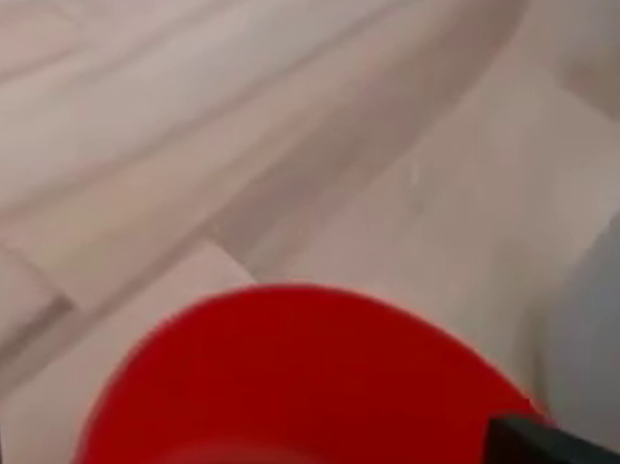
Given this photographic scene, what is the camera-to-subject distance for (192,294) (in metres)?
0.21

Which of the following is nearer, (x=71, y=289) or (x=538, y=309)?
(x=71, y=289)

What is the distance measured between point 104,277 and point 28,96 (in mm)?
62

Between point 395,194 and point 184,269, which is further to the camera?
point 395,194

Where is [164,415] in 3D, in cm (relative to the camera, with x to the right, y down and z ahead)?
(-2.9, 3.7, 15.9)

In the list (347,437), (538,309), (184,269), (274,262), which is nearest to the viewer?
(347,437)

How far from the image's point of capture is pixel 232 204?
0.24m

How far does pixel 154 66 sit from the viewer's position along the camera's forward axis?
26.5 cm

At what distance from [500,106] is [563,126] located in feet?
0.13

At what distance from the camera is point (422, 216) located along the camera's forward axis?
296 millimetres

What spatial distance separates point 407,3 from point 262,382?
27.7 cm

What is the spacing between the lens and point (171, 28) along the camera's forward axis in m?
0.28

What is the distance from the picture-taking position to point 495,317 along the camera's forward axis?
0.925 ft

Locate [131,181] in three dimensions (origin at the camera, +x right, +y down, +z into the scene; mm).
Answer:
(-50, -14, 226)

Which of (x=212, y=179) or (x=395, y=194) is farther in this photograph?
(x=395, y=194)

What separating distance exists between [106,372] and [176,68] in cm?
12.4

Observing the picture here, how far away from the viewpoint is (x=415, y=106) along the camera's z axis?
13.53 inches

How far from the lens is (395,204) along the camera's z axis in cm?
29.2

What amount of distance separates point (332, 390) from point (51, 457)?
6.3 cm

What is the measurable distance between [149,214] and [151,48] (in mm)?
74

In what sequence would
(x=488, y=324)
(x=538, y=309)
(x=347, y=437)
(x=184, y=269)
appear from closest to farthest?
(x=347, y=437)
(x=184, y=269)
(x=488, y=324)
(x=538, y=309)

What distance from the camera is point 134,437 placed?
0.15 metres

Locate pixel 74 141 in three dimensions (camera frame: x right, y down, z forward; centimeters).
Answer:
(-6.6, -2.5, 22.3)
